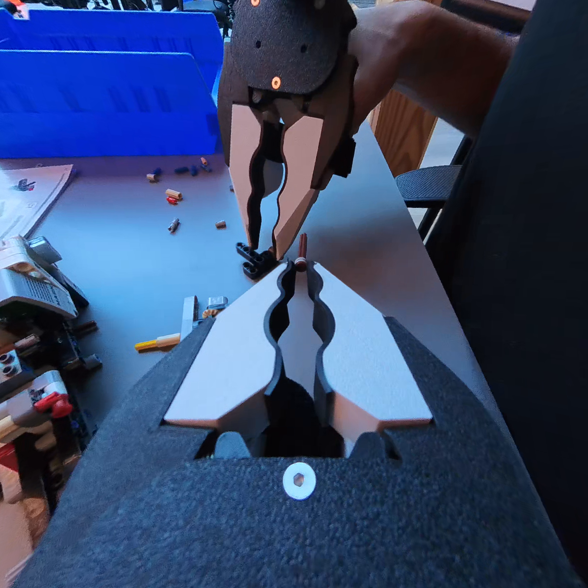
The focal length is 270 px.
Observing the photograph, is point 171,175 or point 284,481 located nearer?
point 284,481

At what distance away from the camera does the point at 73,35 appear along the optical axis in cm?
39.5

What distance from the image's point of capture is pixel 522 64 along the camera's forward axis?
0.499ft

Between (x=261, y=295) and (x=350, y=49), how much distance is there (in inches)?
7.57

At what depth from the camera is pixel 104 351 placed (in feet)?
0.621

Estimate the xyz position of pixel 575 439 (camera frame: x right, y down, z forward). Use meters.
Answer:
(0.137, 0.071, 0.124)

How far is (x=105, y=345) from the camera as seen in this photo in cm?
19.2

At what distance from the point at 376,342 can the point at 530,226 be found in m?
0.134

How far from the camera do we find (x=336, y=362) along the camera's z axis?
7.9 centimetres

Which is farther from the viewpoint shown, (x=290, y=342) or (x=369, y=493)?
(x=290, y=342)

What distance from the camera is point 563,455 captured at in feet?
0.426

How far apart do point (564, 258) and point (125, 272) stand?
0.296 metres

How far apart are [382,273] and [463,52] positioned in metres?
0.183

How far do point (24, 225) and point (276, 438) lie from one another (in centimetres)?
30.6

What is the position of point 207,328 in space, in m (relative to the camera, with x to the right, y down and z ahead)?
(-0.029, 0.012, 0.093)

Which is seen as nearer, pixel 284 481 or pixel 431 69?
pixel 284 481

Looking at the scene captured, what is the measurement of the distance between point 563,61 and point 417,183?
0.926 ft

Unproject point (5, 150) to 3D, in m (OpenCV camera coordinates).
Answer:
(-0.342, -0.170, 0.333)

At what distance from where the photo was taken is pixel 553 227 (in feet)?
0.435

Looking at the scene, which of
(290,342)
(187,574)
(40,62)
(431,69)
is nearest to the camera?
(187,574)

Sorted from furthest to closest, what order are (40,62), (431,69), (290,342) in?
(40,62) > (431,69) > (290,342)

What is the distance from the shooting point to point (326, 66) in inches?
5.93

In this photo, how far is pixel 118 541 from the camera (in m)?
0.043
